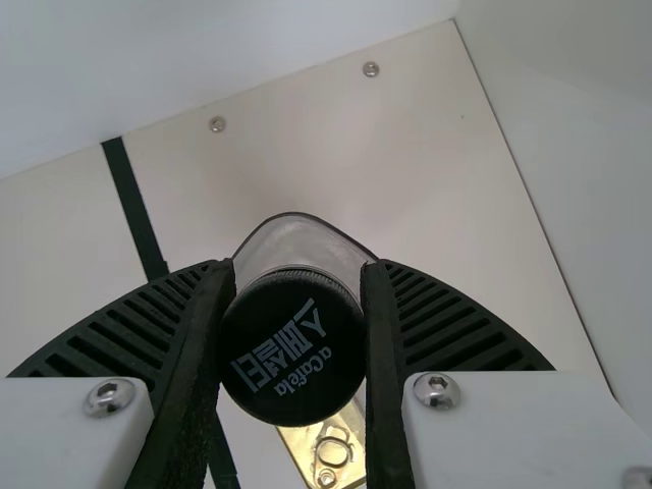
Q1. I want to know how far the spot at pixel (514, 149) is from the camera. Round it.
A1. 33cm

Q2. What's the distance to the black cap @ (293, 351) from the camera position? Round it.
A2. 10cm

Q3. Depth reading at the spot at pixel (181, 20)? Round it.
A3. 24cm

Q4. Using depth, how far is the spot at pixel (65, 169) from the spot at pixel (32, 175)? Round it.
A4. 3cm

